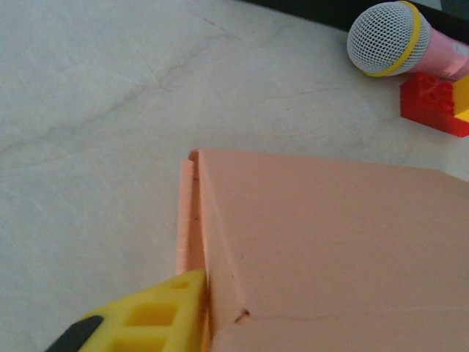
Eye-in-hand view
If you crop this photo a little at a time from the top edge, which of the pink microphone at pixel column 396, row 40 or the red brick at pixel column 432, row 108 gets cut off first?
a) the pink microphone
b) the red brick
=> a
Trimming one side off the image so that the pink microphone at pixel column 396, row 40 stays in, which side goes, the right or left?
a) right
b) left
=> b
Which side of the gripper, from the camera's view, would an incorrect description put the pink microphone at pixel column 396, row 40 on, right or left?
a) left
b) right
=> a
